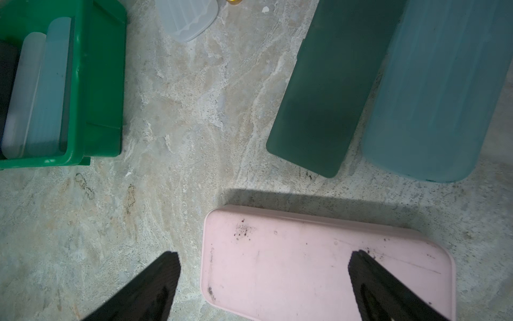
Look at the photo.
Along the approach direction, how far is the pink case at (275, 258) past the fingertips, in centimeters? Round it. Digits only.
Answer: 4
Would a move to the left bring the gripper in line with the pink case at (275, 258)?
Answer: no
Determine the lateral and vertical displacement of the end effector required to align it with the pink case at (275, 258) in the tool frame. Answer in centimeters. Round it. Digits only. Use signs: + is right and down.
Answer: 1, 5
